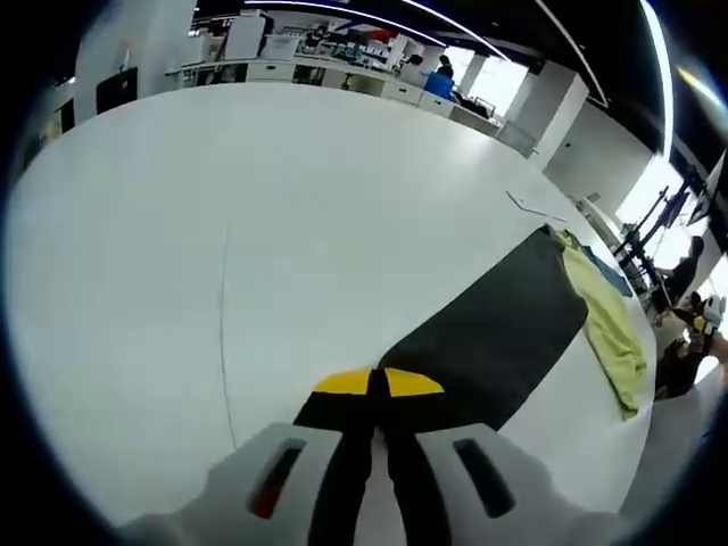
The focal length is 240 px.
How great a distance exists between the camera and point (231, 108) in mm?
304

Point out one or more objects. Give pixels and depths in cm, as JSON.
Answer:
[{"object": "dark sleeve", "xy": [488, 331], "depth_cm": 16.1}]

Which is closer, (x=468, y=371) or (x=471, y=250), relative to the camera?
(x=468, y=371)

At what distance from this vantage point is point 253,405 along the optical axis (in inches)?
3.56

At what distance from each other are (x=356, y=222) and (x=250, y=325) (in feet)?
0.39

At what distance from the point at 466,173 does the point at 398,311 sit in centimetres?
33.0

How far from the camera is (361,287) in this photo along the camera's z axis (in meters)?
0.16

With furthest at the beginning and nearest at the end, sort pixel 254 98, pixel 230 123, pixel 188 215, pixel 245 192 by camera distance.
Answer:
pixel 254 98 → pixel 230 123 → pixel 245 192 → pixel 188 215

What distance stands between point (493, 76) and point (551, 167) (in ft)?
8.26

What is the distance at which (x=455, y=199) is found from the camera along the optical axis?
0.28 m

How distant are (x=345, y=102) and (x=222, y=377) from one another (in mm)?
586

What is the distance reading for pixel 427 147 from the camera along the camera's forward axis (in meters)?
0.40

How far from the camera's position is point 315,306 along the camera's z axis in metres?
0.14

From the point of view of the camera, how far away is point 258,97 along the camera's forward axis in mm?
375

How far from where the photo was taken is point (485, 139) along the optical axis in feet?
2.55

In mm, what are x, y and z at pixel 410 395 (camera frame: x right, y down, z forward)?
(14, 52, 88)

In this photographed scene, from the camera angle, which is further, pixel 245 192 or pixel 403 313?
pixel 245 192

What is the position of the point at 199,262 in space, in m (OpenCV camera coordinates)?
(-0.114, -0.004, 0.125)
